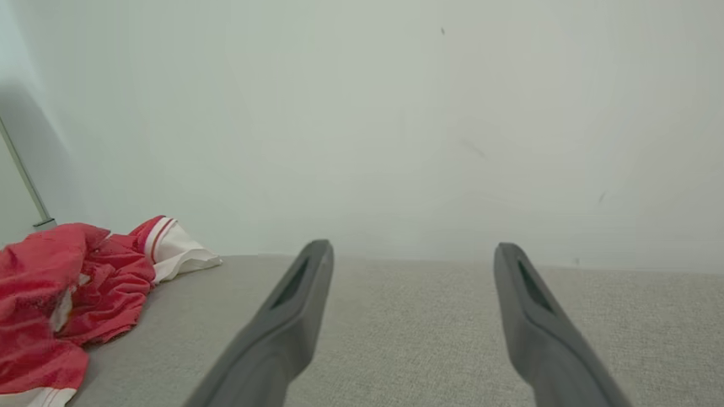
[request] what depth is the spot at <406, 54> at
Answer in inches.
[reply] 21.8
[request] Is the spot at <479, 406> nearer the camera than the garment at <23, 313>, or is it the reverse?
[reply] spot at <479, 406>
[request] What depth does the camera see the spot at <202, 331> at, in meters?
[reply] 0.402
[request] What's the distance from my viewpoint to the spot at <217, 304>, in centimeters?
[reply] 45.4
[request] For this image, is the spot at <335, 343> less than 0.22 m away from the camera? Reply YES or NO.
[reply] NO
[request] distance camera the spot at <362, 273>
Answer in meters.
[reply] 0.447
